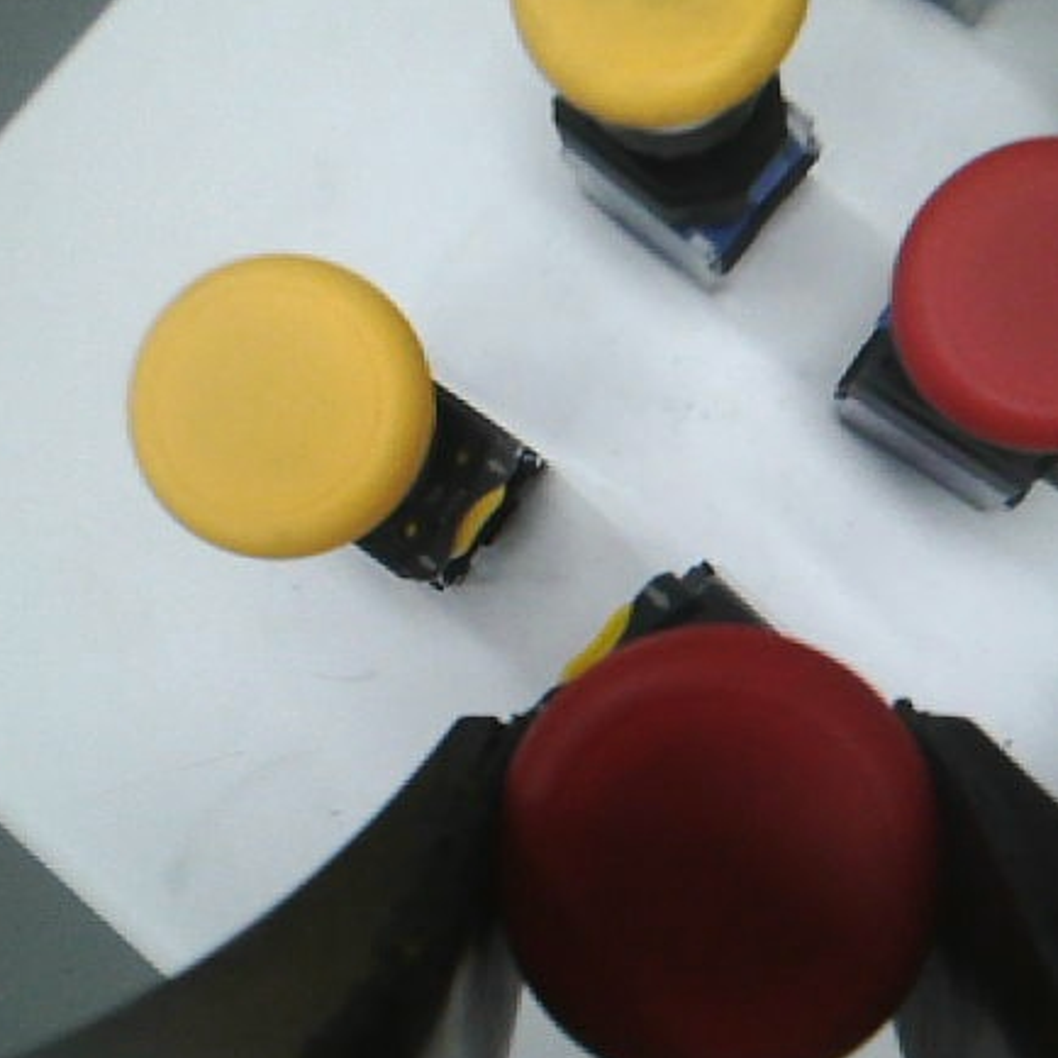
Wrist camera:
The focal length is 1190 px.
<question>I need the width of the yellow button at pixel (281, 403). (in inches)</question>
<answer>1.5 in</answer>
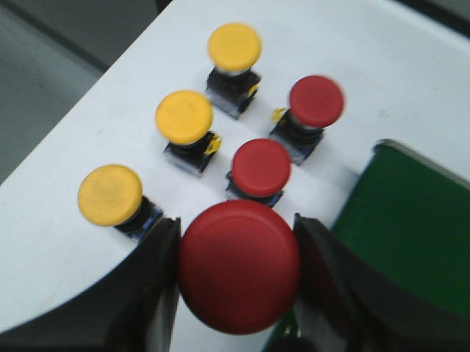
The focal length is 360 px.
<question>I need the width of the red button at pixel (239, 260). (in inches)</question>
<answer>1.4 in</answer>
